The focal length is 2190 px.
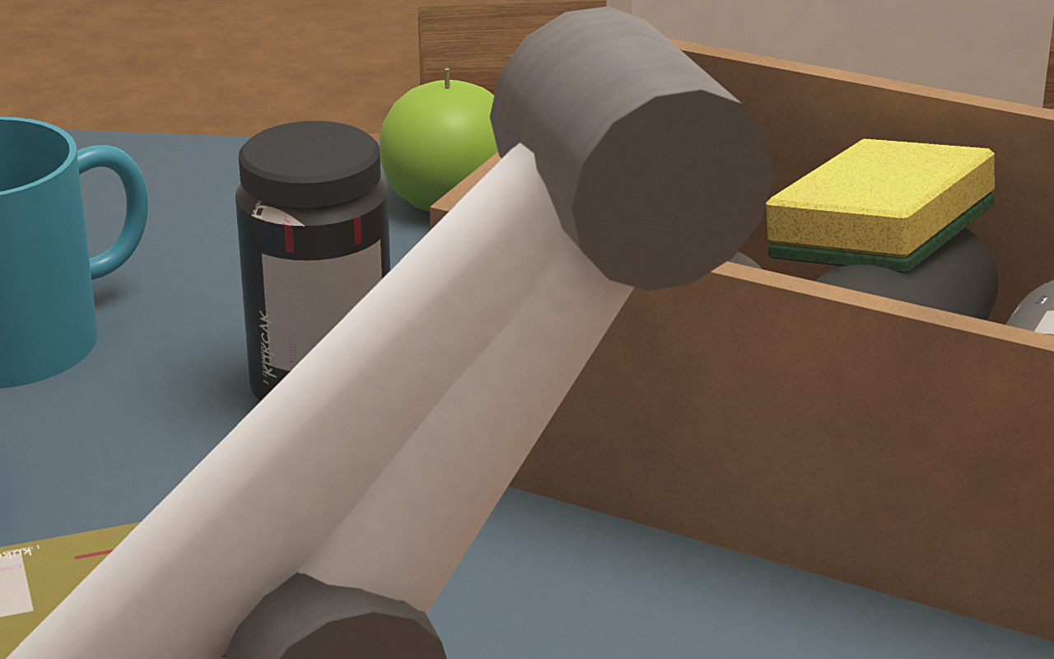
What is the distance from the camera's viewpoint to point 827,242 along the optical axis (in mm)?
865

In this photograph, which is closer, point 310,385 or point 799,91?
point 310,385

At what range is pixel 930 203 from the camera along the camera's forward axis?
0.861 metres

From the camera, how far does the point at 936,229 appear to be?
0.870 m

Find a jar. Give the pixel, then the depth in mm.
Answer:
(306, 238), 893 mm

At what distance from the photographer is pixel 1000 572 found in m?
0.806

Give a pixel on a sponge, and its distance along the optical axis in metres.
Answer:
[881,204], 0.855 metres

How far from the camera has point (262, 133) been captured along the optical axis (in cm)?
92.1

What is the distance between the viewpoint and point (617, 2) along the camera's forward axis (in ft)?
7.913

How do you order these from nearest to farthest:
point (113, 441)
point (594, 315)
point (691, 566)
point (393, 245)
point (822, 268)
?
point (594, 315) → point (691, 566) → point (113, 441) → point (822, 268) → point (393, 245)

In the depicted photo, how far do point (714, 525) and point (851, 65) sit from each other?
5.075 feet

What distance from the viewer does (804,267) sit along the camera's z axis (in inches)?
39.80

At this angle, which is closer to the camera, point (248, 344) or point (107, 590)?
point (107, 590)

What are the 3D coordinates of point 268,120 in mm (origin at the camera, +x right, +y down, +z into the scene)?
(-380, -307, 3228)

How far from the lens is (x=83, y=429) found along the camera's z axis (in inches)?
36.91

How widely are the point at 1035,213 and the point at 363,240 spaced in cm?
29.0

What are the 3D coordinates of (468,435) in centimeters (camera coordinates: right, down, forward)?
(-1.5, 2.7, 56.3)

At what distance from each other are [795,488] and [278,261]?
0.232 m

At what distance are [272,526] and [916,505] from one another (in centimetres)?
31.9
